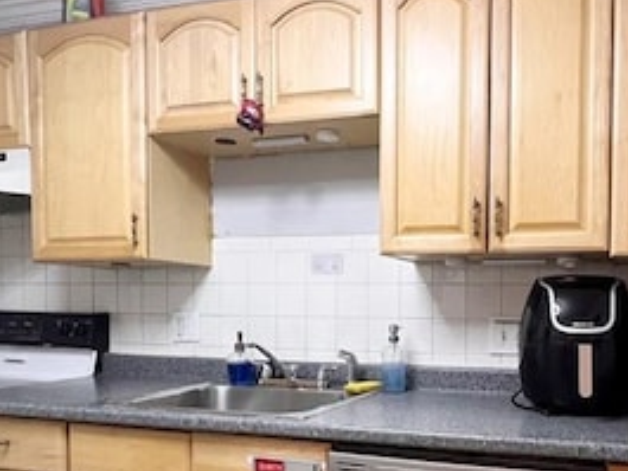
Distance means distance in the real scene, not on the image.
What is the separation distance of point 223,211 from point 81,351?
757 mm

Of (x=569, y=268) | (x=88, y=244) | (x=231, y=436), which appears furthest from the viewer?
(x=88, y=244)

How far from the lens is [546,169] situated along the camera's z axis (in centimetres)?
157

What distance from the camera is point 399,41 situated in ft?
5.92

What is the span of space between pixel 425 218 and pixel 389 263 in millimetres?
405

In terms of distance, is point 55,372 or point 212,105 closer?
point 212,105

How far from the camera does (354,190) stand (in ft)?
7.23

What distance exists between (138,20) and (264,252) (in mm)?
798

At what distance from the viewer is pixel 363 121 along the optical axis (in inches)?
76.0

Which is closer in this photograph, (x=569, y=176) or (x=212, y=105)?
(x=569, y=176)

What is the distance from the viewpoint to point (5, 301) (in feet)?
9.28

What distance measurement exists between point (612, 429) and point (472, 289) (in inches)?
30.5

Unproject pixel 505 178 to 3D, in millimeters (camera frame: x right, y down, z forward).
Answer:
(512, -146, 1619)

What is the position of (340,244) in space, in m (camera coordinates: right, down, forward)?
(0.11, 0.04, 2.20)

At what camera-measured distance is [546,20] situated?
1607mm

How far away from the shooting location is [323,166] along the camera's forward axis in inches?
89.2

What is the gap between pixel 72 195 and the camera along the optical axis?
2287 mm

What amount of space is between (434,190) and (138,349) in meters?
1.38

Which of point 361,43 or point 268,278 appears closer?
point 361,43

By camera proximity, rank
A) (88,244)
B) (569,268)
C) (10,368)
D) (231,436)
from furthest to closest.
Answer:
(10,368)
(88,244)
(569,268)
(231,436)

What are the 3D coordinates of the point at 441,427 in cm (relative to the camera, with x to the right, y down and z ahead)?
(29, 43, 133)

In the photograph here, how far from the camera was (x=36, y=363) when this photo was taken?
261 cm
